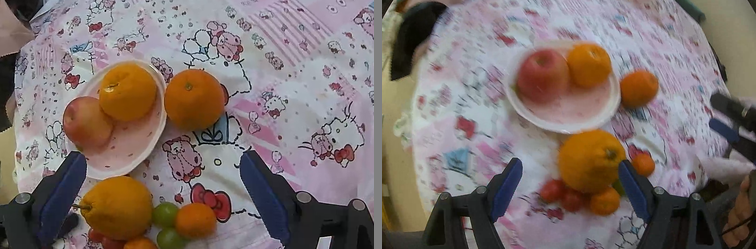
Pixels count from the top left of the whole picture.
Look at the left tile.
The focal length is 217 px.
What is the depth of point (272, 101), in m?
0.233
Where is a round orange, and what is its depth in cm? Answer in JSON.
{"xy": [128, 92], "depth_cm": 27.8}
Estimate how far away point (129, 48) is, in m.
0.392
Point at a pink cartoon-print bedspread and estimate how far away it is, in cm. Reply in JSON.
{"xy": [294, 9], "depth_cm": 25.2}
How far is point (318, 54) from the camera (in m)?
0.217
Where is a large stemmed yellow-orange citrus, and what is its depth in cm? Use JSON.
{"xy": [117, 207], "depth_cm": 20.1}
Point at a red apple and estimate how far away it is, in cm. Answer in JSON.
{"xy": [87, 122], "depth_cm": 29.2}
